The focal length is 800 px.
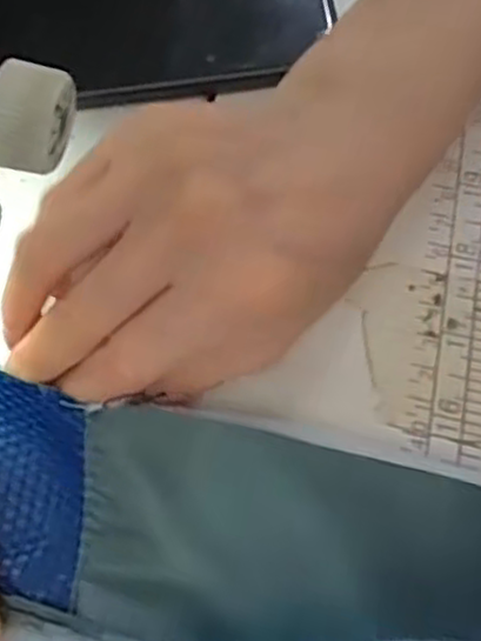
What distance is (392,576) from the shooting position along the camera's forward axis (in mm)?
236

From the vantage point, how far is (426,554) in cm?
23.8

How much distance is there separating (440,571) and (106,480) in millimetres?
94

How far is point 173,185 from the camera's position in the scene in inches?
7.94

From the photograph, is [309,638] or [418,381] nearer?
[309,638]

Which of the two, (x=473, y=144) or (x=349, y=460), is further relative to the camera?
(x=473, y=144)

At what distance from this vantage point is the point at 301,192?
0.216m

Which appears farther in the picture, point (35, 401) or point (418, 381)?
point (418, 381)

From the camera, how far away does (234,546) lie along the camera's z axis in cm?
23.5

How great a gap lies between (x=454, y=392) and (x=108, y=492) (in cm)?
11.0

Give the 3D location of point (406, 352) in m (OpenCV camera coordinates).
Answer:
(0.051, 0.009, 0.264)

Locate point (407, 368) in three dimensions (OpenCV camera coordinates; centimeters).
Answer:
(5.1, 1.4, 26.3)

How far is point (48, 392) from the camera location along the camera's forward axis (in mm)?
232

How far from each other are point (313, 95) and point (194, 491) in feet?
0.397

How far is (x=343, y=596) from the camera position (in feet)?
0.770

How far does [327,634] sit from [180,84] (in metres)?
0.175

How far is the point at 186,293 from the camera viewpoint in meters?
0.203

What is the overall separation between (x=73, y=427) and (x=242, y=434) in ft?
0.160

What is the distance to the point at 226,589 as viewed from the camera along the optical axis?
232mm

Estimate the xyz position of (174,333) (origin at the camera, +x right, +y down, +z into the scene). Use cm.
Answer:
(-1.7, 0.3, 20.7)

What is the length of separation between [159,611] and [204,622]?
0.041ft
